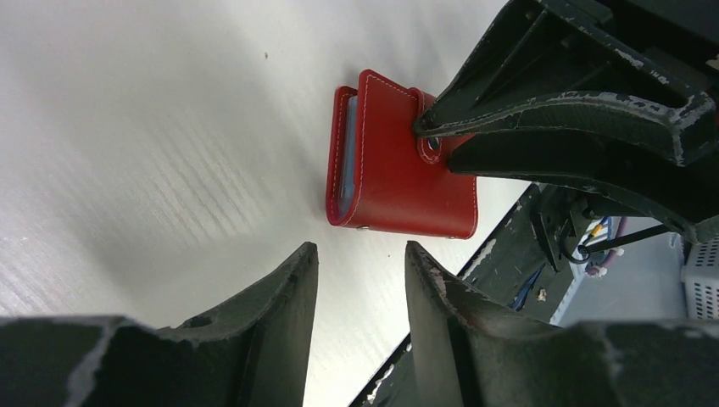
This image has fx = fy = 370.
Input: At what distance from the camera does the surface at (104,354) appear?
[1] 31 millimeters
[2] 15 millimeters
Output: [1] 31 millimeters
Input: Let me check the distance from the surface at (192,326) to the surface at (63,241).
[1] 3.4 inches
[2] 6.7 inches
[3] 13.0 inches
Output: [1] 3.4 inches
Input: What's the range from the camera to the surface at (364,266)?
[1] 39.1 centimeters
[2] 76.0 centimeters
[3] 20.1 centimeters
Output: [3] 20.1 centimeters
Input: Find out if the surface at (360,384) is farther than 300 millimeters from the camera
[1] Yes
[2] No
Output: [2] No
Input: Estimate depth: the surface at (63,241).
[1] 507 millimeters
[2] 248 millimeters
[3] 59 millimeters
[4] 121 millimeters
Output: [4] 121 millimeters
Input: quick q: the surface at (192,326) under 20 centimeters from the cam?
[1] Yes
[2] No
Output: [1] Yes
